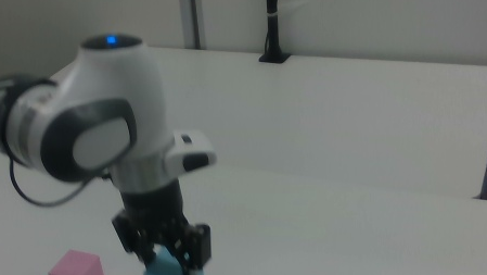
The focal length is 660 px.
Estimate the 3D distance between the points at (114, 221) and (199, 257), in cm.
12.9
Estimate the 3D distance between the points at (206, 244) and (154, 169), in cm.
13.2
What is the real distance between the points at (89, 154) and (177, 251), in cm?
21.8
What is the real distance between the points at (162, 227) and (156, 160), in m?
0.11
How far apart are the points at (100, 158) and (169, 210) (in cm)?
14.8
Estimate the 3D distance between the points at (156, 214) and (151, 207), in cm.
1.3
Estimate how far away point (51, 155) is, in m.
0.67
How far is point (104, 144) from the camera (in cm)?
68.5
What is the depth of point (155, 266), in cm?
91.4
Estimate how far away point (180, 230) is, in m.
0.82
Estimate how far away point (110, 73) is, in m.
0.69
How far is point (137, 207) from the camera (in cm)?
79.6
